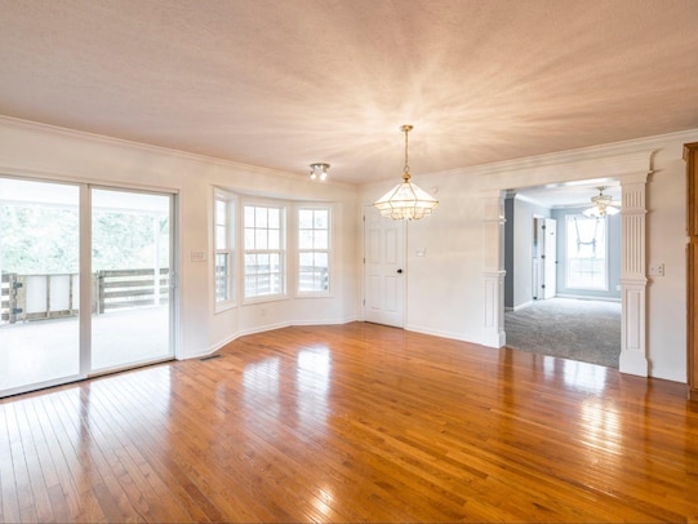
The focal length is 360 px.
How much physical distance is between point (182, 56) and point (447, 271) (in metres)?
4.40

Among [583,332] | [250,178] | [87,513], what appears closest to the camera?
[87,513]

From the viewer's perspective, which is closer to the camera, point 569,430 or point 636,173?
point 569,430

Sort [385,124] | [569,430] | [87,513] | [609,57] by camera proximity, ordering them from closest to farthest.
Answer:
[87,513], [609,57], [569,430], [385,124]

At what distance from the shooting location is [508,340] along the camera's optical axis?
5.39 m

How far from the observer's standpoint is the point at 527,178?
4.67 meters

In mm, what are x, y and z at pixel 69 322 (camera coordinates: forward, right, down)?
(3558, -2863, 612)

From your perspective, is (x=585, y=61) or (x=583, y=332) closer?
(x=585, y=61)

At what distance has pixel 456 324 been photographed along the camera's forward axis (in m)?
5.38

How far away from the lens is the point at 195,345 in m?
4.40

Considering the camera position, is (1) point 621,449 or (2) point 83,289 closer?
(1) point 621,449

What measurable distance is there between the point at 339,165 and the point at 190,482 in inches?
157

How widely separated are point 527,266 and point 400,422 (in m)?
7.20

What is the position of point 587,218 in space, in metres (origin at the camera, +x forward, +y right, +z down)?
(9.92, 6.43, -1.17)

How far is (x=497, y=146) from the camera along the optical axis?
4.07 metres

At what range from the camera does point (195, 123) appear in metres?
3.25

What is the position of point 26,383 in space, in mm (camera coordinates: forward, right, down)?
(3284, -3056, 1153)

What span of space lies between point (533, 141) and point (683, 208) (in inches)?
62.7

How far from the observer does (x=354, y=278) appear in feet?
21.6

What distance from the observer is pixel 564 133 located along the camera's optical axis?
11.9 feet

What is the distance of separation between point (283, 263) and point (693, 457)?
515cm

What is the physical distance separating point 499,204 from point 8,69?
16.8ft

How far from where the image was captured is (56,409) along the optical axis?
291cm
